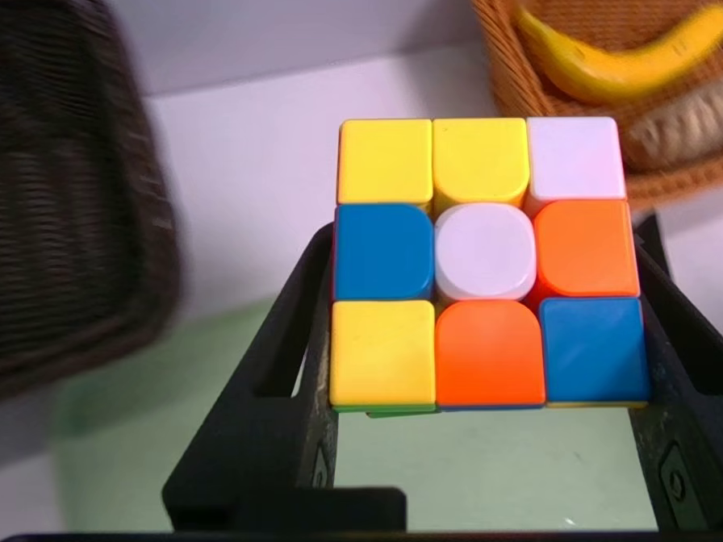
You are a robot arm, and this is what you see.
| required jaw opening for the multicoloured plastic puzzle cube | 5.7 cm |
